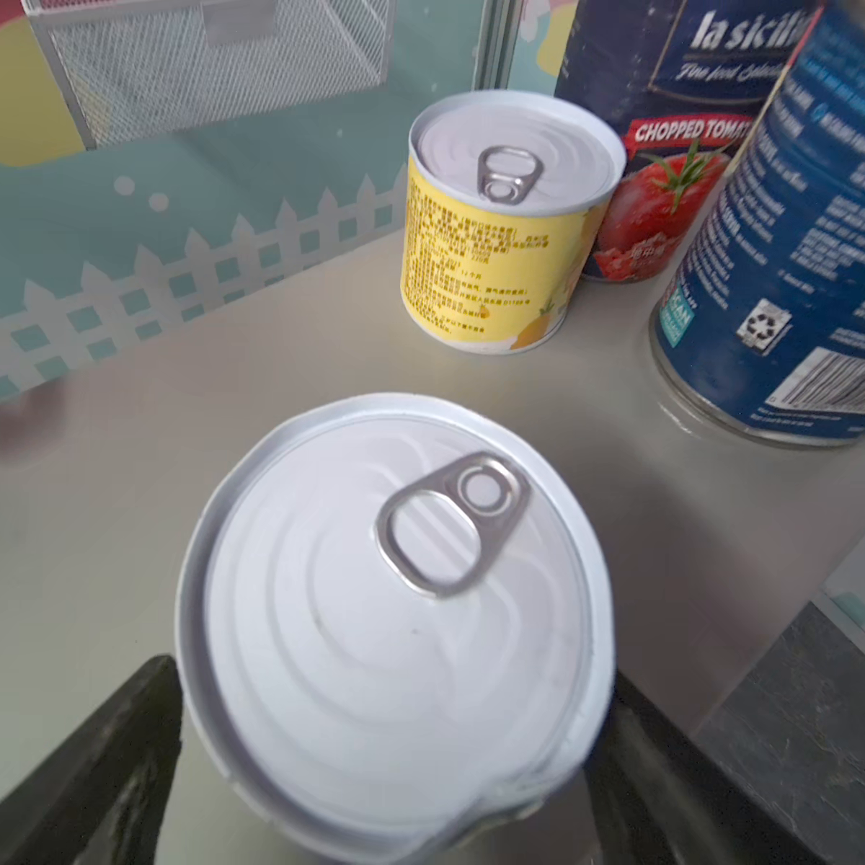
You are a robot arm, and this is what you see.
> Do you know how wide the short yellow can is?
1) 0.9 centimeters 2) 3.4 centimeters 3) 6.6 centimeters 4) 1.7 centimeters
3
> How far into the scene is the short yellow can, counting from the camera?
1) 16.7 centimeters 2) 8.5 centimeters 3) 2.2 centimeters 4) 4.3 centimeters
1
